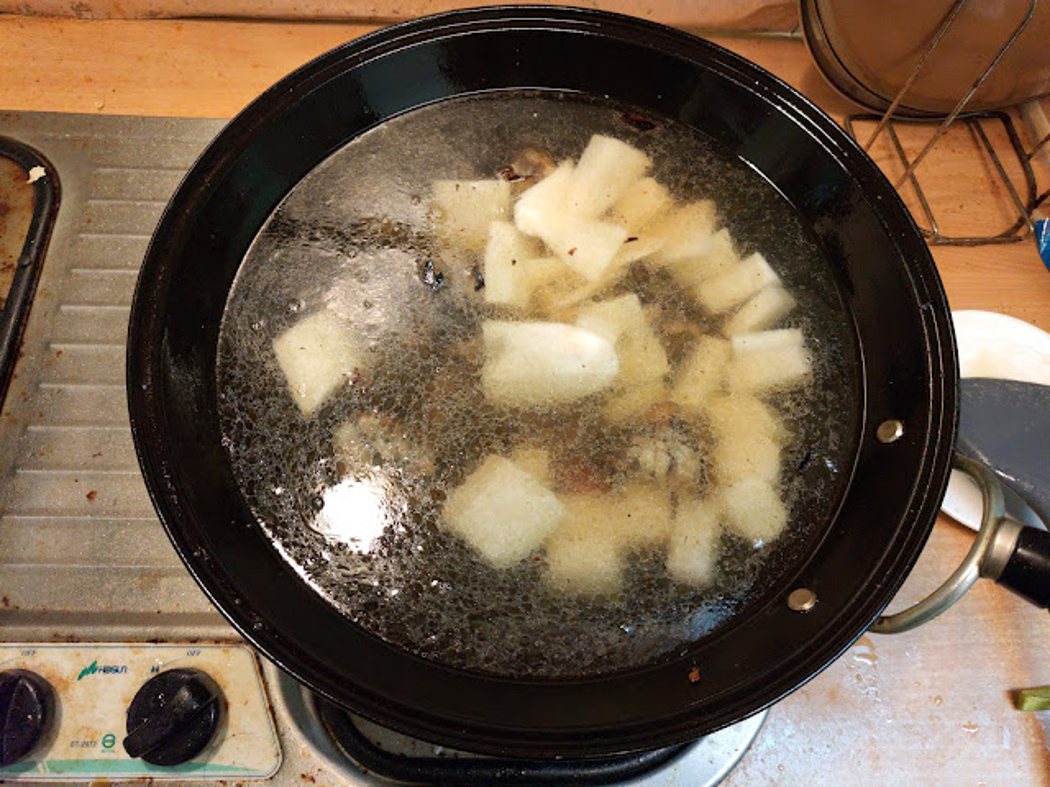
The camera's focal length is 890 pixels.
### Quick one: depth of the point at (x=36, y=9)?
0.552 m from the camera.

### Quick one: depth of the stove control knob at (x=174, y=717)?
0.352 m from the camera.

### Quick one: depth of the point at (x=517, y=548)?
0.359 m from the camera.

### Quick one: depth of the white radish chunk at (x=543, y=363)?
0.388 m from the camera.

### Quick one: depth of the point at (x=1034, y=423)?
0.420 m from the camera.

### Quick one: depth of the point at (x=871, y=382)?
0.386 m from the camera.

